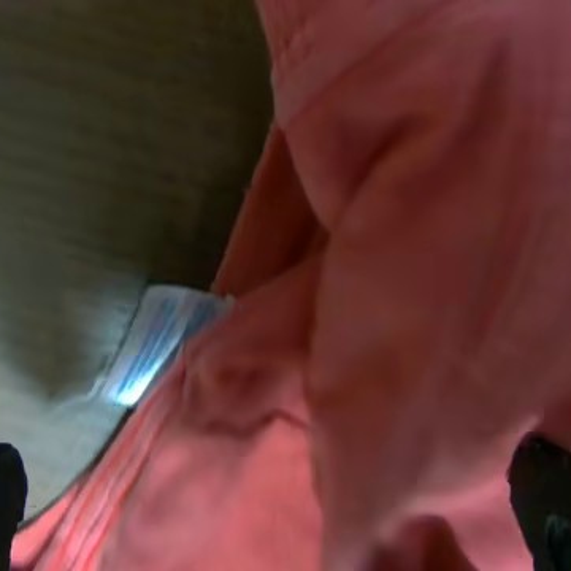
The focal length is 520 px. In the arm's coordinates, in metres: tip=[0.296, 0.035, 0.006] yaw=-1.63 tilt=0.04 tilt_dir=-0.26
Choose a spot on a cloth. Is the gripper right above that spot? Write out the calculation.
Cloth: pixel (265, 516)
Spot straight below the gripper: (263, 438)
Gap right in the picture ≈ 0.000 m
Gap up in the picture ≈ -0.020 m
Picture right, in the arm's axes = (cos(yaw), sin(yaw)) = (cos(-1.63), sin(-1.63)) = (-0.059, -0.998)
Picture up, in the arm's axes = (-sin(yaw), cos(yaw)) = (0.998, -0.059)
Move = gap right · picture right + gap up · picture up = 0.000 · (-0.059, -0.998) + (-0.020) · (0.998, -0.059) = (-0.020, 0.001) m
New position = tip + move = (0.296, 0.035) + (-0.020, 0.001) = (0.276, 0.036) m
Distance to move = √((-0.020)² + 0.001²) = 0.02002 m
Lined up (within 0.02 m)? 0.02002 ≥ 0.02, so no
